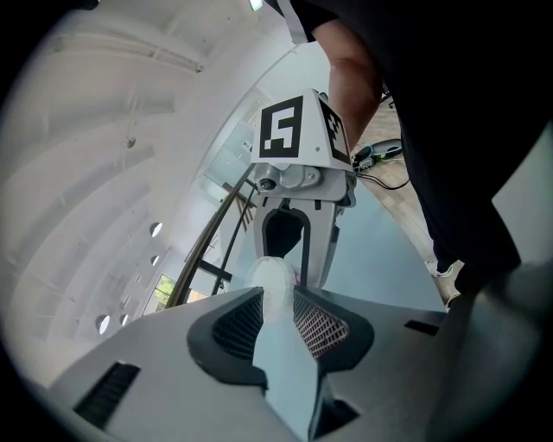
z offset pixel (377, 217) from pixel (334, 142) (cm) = 19
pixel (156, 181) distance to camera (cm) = 340
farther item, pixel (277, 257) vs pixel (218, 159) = pixel (218, 159)
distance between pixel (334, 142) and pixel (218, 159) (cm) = 582
